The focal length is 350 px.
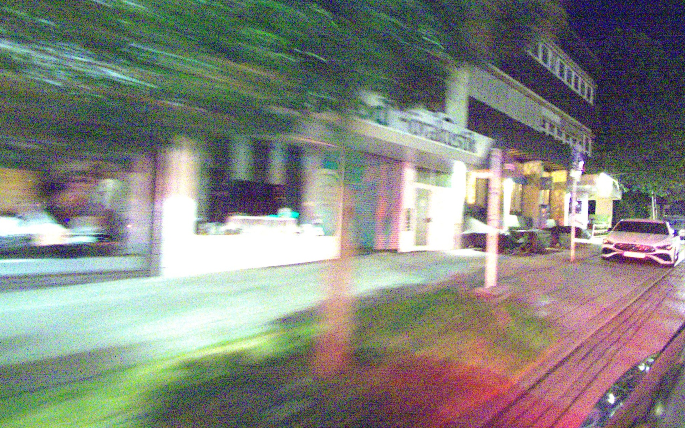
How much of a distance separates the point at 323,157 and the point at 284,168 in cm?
255

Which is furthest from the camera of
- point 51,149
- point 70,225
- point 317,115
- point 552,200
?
point 552,200

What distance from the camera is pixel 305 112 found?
2900mm

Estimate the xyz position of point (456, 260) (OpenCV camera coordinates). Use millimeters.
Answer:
(3259, 1341, 9727)

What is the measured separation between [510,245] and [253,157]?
9135 mm

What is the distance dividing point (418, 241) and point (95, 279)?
8.72m

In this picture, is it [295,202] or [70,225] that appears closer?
[70,225]

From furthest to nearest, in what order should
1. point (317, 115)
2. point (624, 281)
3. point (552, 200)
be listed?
point (552, 200), point (624, 281), point (317, 115)

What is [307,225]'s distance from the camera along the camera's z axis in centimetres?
902

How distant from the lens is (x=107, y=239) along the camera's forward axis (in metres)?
6.40

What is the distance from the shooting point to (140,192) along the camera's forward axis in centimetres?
644

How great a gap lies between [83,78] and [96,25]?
21cm

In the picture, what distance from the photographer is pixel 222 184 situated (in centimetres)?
805

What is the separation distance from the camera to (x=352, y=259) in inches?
354

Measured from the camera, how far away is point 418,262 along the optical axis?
349 inches

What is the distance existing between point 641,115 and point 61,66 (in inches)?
1354

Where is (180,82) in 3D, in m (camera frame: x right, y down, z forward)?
(-0.64, -0.50, 1.45)

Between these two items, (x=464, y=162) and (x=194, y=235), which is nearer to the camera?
(x=194, y=235)

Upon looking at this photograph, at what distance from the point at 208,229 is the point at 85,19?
6.92 metres

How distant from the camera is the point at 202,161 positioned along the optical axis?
7.73m

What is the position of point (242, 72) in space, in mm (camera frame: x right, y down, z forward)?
(-439, -609, 1628)

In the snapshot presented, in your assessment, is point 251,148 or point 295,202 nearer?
point 251,148

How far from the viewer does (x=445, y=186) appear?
491 inches
